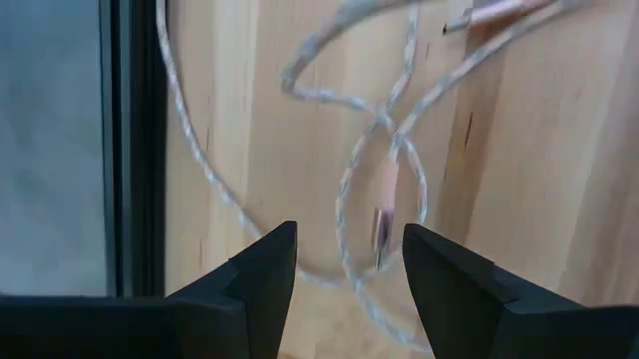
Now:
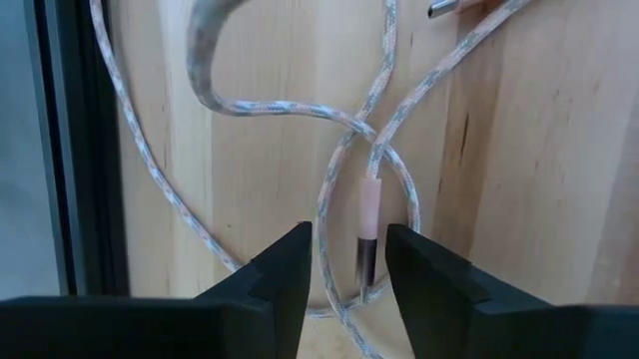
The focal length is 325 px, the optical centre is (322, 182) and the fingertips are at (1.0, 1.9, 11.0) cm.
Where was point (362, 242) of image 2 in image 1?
[379, 214]
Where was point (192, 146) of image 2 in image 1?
[231, 133]
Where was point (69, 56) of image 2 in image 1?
[134, 52]
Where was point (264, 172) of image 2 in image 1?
[294, 155]
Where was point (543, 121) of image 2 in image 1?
[534, 124]
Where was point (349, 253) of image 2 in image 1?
[367, 227]
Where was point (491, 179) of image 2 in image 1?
[489, 171]
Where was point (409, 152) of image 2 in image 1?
[422, 144]
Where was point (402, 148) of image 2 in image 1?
[417, 140]
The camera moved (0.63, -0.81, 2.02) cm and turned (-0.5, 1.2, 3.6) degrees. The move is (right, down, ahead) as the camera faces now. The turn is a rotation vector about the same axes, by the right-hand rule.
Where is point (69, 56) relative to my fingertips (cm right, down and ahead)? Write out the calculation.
Match in image 1: (134, 52)
Lens distortion: small
With the camera's turn undone = (134, 52) rotated by (0.5, -1.2, -3.6) degrees = (116, 60)
Parallax in x = 116 - 69 = 47 px
Pixels from centre = 116 - 322 = -206 px
Depth = (focal length * move right - pixels from centre * move ahead) / parallax = (325 * 0.63 - (-206) * 2.02) / 47 = (204.75 - (-416.12)) / 47 = 620.87 / 47 = 13.2 cm
Right of the camera = (x - centre x) * depth / focal length = (69 - 322) * 13.2 / 325 = -10.3 cm
Down from the camera = (y - centre y) * depth / focal length = (56 - 182) * 13.2 / 325 = -5.1 cm
Offset = (right, down, depth) - fingertips = (-10.3, -5.1, 13.2) - (1.0, 1.9, 11.0) = (-11.3, -7.0, 2.2) cm
Is that point where the fingertips would close? no
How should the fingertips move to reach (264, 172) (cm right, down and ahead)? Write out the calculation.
Match in image 1: (294, 155)
Lens distortion: small
With the camera's turn undone = (294, 155) rotated by (0.5, -1.2, -3.6) degrees = (285, 154)
Parallax in x = 285 - 264 = 21 px
Pixels from centre = 285 - 322 = -37 px
Depth = (focal length * move right - pixels from centre * move ahead) / parallax = (325 * 0.63 - (-37) * 2.02) / 21 = (204.75 - (-74.74)) / 21 = 279.49 / 21 = 13.3 cm
Right of the camera = (x - centre x) * depth / focal length = (264 - 322) * 13.3 / 325 = -2.4 cm
Down from the camera = (y - centre y) * depth / focal length = (172 - 182) * 13.3 / 325 = -0.4 cm
Offset = (right, down, depth) - fingertips = (-2.4, -0.4, 13.3) - (1.0, 1.9, 11.0) = (-3.4, -2.3, 2.3) cm
Is that point where the fingertips would close? no
